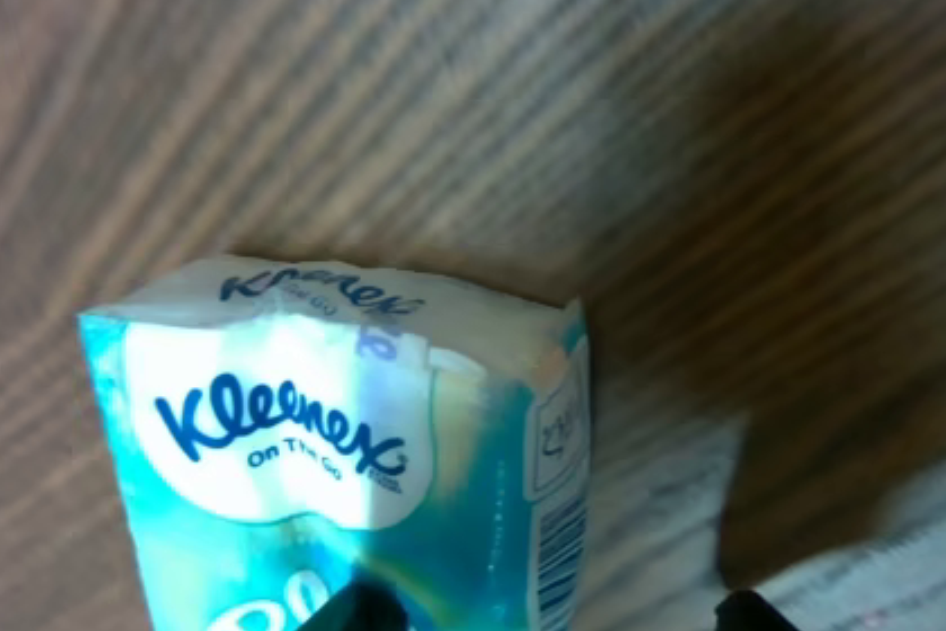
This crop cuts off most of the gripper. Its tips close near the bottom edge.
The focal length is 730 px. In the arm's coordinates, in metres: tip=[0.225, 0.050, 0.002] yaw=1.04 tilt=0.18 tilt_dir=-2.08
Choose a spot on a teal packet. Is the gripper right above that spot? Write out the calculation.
Teal packet: at (343, 404)
Going straight down, the gripper lands at: (568, 625)
Offset right in the image ≈ -0.023 m
Offset up in the image ≈ 0.034 m
Image right, in the arm's axes = (cos(yaw), sin(yaw)) = (cos(1.04), sin(1.04)) = (0.506, 0.862)
Image up, in the arm's axes = (-sin(yaw), cos(yaw)) = (-0.862, 0.506)
Move = offset right × image right + offset up × image up = -0.023 × (0.506, 0.862) + 0.034 × (-0.862, 0.506) = (-0.041, -0.003) m
New position = tip + move = (0.225, 0.050) + (-0.041, -0.003) = (0.184, 0.047) m
Distance to move = √((-0.041)² + (-0.003)²) = 0.041 m
Lined up (within 0.02 m)? 0.041 ≥ 0.02, so no
